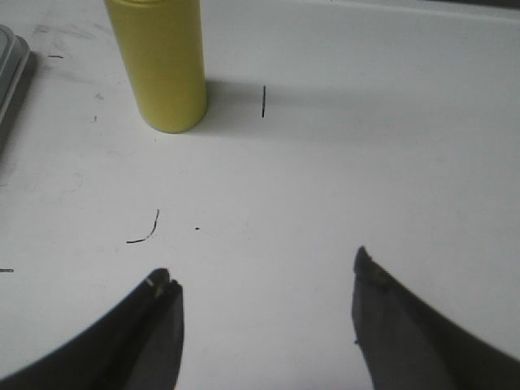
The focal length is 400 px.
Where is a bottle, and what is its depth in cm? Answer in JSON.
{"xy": [158, 32], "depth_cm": 26.5}
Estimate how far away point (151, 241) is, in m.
0.32
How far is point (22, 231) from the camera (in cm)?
32.0
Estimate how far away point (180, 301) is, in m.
0.11
